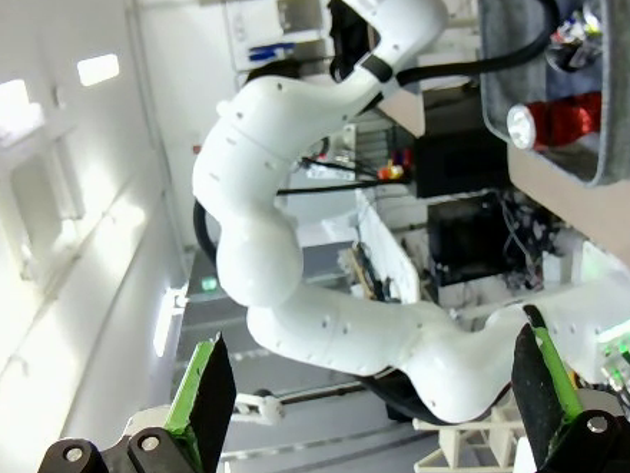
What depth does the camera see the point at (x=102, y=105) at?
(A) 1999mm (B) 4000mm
(B) 4000mm

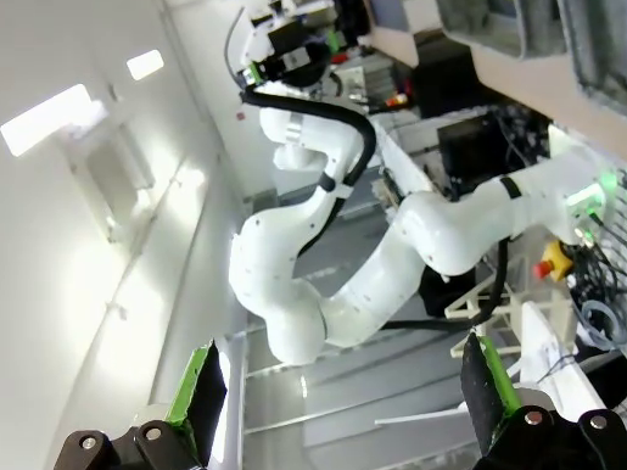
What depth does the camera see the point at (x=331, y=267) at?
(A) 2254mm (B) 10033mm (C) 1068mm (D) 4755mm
(D) 4755mm

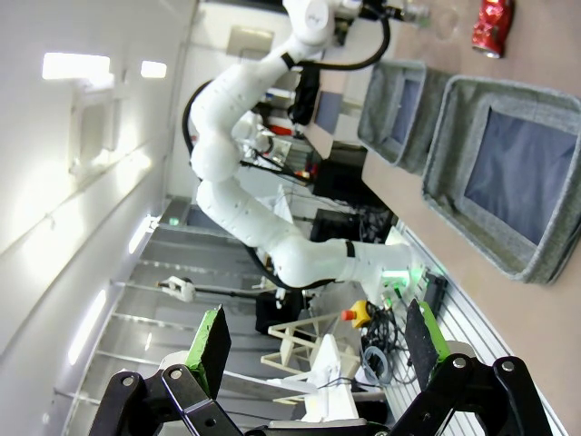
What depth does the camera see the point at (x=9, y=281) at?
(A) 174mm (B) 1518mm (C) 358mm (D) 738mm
(B) 1518mm

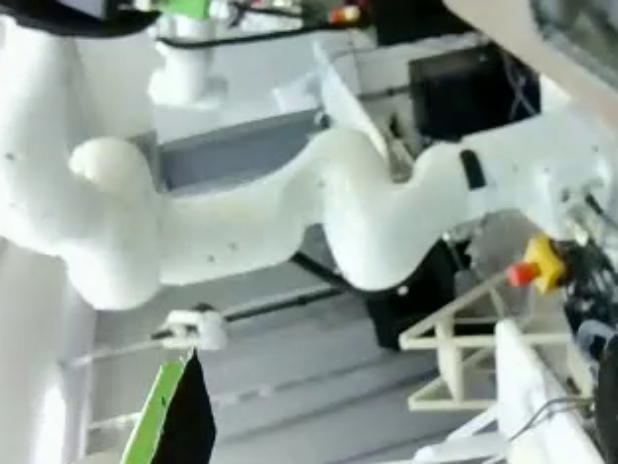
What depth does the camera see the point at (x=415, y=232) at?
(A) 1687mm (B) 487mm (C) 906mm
(C) 906mm

